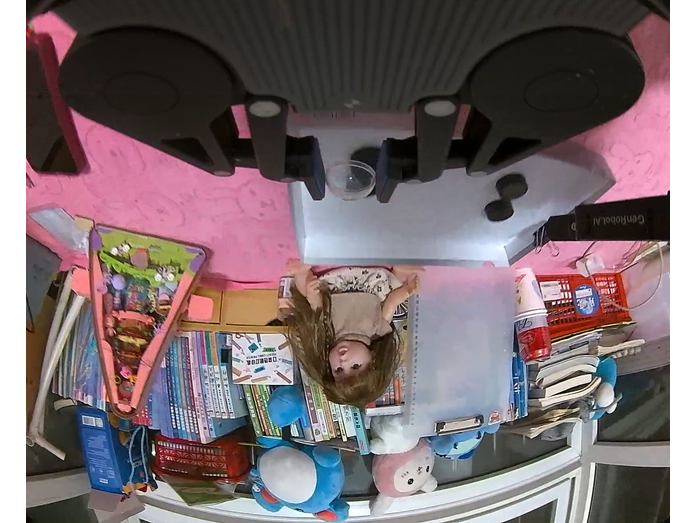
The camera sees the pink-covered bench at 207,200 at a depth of 12 in.
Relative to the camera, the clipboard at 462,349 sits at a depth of 20 in.
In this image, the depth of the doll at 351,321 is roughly 19 in.
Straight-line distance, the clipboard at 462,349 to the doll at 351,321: 8 in.
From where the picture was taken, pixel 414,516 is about 22 in away.
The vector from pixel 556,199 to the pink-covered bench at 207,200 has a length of 16 in.
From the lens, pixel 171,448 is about 18 in away.
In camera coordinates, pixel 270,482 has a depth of 20 in.
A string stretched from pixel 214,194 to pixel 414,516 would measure 33 in.
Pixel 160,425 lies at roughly 19 in from the camera.
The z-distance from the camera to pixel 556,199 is 11 in.
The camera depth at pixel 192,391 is 20 in.
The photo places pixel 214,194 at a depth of 11 in.
